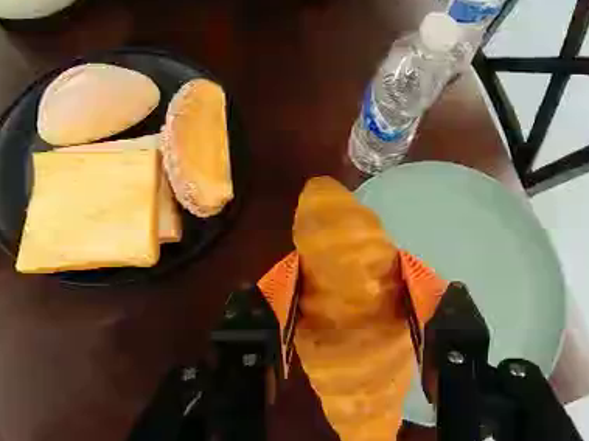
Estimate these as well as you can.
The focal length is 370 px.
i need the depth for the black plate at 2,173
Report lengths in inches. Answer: Around 14.1 in.
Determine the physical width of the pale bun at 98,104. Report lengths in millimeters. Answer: Something like 72 mm.
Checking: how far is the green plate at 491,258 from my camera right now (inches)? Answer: 15.6 in or so.
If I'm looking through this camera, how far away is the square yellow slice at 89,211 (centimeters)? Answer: The camera is 32.8 cm from the square yellow slice at 89,211.
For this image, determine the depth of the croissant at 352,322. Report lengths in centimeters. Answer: Maybe 16.7 cm.
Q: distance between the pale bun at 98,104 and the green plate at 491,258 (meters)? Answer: My estimate is 0.424 m.
